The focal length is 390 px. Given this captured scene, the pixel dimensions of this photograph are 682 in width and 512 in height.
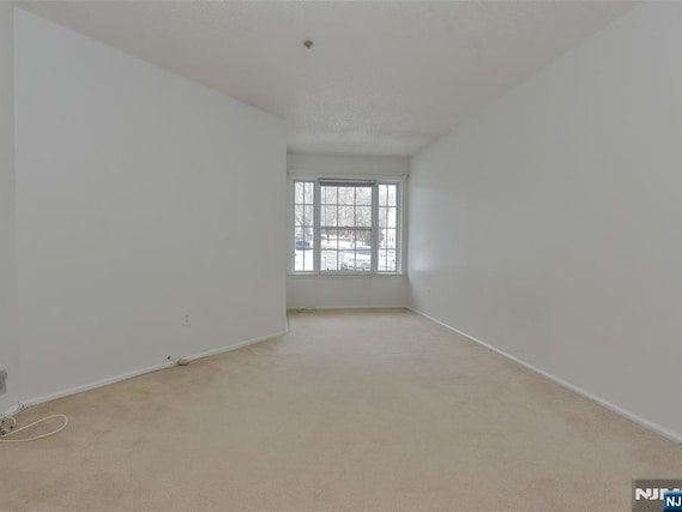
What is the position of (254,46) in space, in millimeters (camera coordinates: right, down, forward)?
(-650, -1573, 2877)

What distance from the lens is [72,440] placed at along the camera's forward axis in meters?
2.05

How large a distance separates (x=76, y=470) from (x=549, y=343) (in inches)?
130

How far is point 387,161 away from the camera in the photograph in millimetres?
6582

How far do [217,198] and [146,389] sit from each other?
1845 millimetres

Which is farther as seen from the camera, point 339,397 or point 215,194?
point 215,194

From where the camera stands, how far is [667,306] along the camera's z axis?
89.6 inches

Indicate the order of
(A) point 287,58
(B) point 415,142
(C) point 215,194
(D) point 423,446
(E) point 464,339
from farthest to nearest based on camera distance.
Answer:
(B) point 415,142, (E) point 464,339, (C) point 215,194, (A) point 287,58, (D) point 423,446

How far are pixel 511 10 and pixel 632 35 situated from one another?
0.76 meters

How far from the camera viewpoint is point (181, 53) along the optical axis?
9.74 feet

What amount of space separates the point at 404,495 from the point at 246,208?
315 cm

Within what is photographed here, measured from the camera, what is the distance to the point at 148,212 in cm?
316

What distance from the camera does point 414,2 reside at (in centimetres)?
238

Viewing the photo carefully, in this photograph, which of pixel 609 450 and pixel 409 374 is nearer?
pixel 609 450

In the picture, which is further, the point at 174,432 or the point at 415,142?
the point at 415,142

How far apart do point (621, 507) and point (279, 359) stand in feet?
8.65

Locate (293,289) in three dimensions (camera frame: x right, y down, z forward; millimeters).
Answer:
(-795, 550, 6327)

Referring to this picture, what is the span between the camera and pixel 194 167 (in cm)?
354

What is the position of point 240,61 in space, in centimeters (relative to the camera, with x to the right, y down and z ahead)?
(-82, -158, 312)

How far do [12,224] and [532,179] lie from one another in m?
3.93

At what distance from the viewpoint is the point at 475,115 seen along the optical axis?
4.40 metres

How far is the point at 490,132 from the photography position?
410 centimetres

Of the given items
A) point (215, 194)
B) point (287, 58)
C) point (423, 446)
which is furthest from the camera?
point (215, 194)
